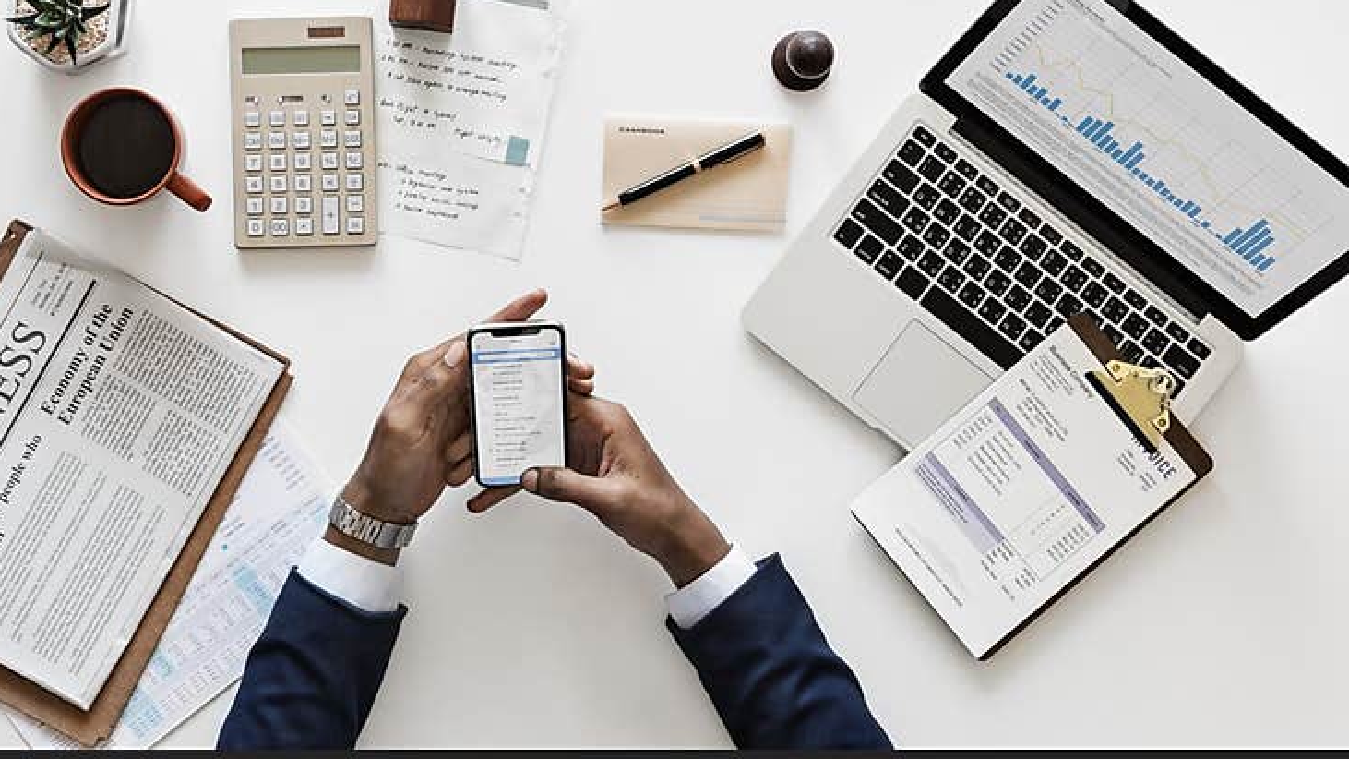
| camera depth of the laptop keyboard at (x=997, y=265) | 3.9 feet |
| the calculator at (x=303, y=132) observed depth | 4.0 feet |
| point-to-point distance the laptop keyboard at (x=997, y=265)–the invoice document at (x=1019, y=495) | 0.6 feet |
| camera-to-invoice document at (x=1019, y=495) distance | 3.9 feet |
